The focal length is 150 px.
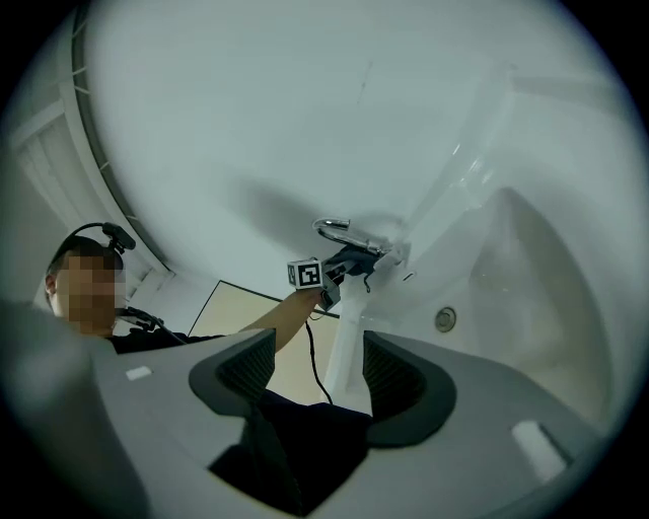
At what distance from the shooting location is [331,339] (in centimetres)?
97.9

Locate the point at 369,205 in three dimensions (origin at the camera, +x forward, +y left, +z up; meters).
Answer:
(0.394, -0.129, 0.138)

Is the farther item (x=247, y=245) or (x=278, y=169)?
(x=247, y=245)

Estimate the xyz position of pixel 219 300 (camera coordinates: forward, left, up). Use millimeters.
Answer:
(1113, 847, -367)

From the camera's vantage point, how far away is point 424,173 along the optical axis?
289mm

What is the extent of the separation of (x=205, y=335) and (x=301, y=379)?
79.0 centimetres

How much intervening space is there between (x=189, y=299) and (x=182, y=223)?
114.4 centimetres

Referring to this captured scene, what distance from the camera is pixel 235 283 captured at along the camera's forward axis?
1.160m

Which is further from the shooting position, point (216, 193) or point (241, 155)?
point (216, 193)

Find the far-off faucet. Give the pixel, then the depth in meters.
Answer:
(339, 229), 0.419 meters

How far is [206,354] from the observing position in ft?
0.156

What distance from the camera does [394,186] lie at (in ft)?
1.096

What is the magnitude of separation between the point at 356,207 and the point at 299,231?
0.221 meters

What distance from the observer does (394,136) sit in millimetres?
252

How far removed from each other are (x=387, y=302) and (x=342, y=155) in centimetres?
46.7

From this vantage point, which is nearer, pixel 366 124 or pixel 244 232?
pixel 366 124

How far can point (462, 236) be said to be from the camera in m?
0.251

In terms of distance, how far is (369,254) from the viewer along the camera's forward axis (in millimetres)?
423
